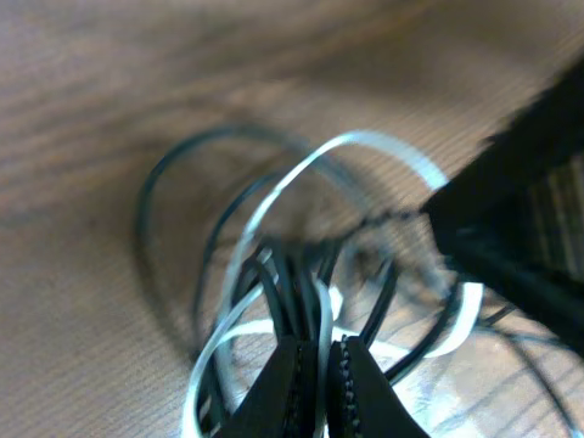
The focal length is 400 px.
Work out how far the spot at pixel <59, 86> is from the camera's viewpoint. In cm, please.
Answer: ~24.1 cm.
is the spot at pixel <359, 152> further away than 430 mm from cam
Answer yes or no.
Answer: No.
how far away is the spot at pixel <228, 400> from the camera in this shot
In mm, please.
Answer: ~218 mm.
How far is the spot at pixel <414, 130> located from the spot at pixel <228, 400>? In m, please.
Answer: ~0.206 m.
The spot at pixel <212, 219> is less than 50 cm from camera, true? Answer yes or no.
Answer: Yes.
